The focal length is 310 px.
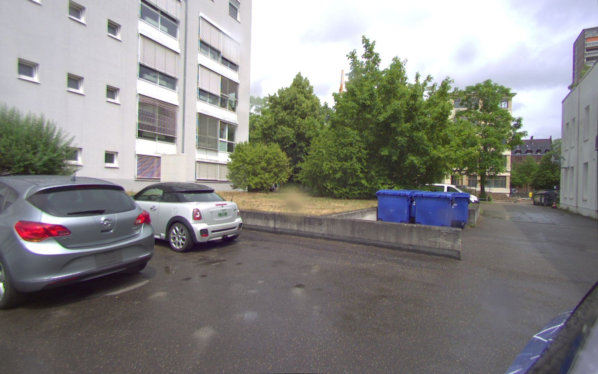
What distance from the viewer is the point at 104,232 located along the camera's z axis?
3924 mm

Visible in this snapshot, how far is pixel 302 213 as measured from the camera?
8.28 meters

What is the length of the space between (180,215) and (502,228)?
1128 cm

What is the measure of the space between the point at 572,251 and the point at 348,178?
9.43m

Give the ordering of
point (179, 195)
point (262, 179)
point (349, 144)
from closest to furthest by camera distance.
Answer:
1. point (179, 195)
2. point (349, 144)
3. point (262, 179)

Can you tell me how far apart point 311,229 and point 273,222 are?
1.18 metres

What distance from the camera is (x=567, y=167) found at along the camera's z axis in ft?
81.9

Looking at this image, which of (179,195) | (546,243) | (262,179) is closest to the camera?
(179,195)

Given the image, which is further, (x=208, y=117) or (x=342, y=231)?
(x=208, y=117)

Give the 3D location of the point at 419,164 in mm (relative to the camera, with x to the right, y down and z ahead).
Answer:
(6108, -920, 15167)

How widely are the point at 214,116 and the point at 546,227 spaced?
63.2 ft

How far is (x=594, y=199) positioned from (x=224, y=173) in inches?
927

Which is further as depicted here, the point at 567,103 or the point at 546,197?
the point at 546,197

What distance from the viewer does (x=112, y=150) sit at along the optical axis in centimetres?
1519

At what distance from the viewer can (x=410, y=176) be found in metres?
16.4

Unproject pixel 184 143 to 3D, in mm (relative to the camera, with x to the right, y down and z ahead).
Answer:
(-6919, -2426, 19316)

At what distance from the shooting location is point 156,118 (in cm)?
1749

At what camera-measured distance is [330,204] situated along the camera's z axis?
39.8 ft

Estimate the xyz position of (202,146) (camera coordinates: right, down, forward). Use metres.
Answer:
(-6.18, -2.38, 20.64)

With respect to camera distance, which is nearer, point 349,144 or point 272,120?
point 349,144

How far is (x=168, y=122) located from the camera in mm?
18126

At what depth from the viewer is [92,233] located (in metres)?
3.80

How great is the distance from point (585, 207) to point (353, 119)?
667 inches
